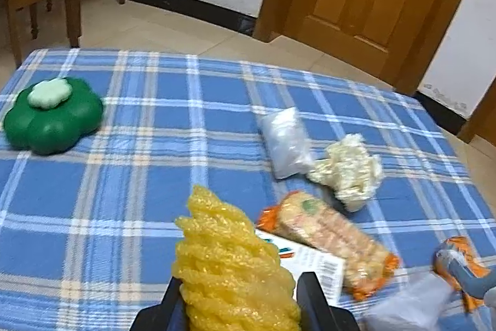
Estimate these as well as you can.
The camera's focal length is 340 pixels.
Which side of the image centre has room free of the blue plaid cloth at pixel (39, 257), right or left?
right
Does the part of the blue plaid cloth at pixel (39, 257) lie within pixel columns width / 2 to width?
no
